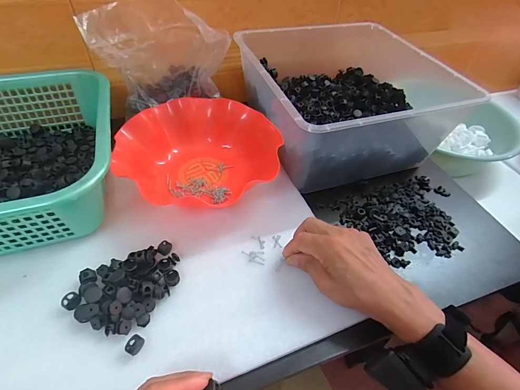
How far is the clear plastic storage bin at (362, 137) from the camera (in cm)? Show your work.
Edges: (247, 99), (489, 99)
Physical size ≈ 41.5 cm
Size in pixels = 489 - 247 = 242 px
Focal length ≈ 300 px
Distance = focal length * physical size / size in pixels = 300 * 41.5 / 242 = 51.4 cm
